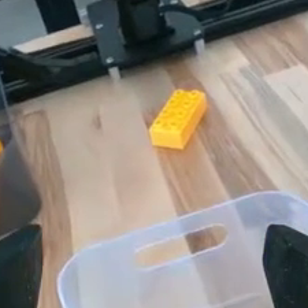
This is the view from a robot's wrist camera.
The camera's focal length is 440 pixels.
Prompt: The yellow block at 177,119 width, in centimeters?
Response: Around 3.9 centimeters, I'd say.

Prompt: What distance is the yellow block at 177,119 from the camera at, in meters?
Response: I'd estimate 0.408 meters.

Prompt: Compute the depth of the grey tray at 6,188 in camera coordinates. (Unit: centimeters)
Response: Depth: 35.5 centimeters.

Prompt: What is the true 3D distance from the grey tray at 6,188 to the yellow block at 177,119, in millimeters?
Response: approx 166 millimeters

